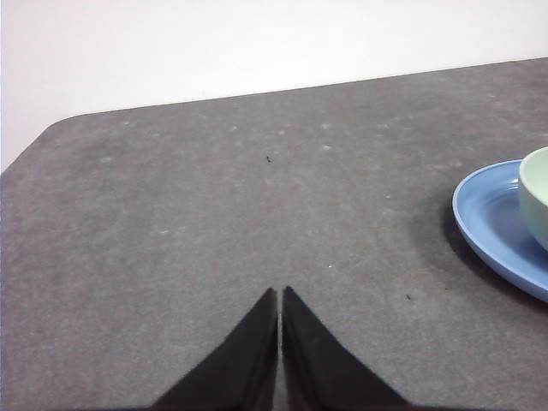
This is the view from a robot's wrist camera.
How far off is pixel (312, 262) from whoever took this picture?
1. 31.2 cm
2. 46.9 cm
1.
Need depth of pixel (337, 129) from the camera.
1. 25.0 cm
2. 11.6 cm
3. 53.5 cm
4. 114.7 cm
3.
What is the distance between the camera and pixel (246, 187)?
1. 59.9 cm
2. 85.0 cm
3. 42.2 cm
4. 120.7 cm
3.
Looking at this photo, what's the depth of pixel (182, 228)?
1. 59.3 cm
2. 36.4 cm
2.
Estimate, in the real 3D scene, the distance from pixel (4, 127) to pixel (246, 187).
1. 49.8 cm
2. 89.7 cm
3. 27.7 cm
1.
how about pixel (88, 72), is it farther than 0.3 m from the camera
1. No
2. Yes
2.
